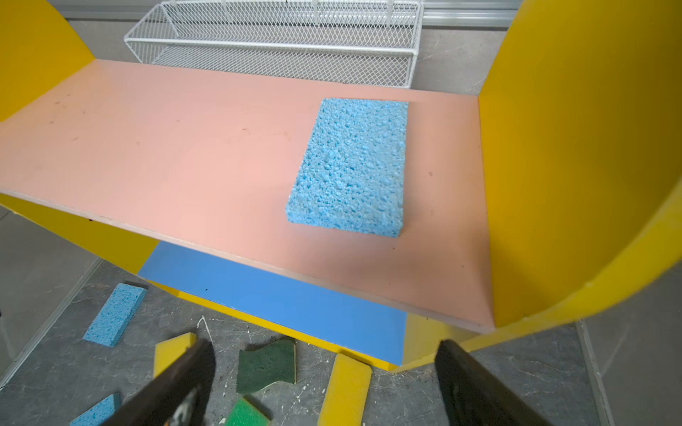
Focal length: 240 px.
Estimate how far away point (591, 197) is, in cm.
8.1
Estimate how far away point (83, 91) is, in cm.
28.4
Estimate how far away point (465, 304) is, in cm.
13.0
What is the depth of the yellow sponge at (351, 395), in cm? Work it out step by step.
Actual span ≈ 6.9 cm
Edges: (327, 389), (365, 400)
Apparent span = √((365 − 327)² + (400 − 389)²) = 40 px
Distance = focal length × actual span / apparent span = 240 × 6.9 / 40 = 41.4 cm
